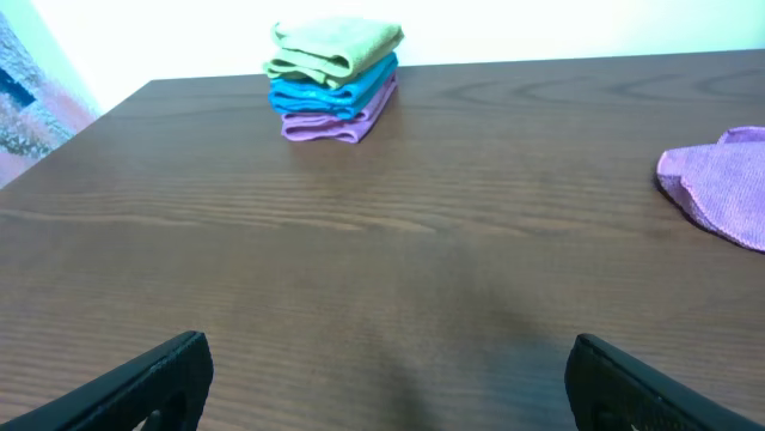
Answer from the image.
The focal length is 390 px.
Tell me how much farther the gripper must advance to line up with the purple cloth @ (710,174). (in centimeters)
approx. 22.1 centimetres

How far does the purple cloth @ (710,174) sit to either side of the jaws? (in centimeters)
right: 26.1 centimetres

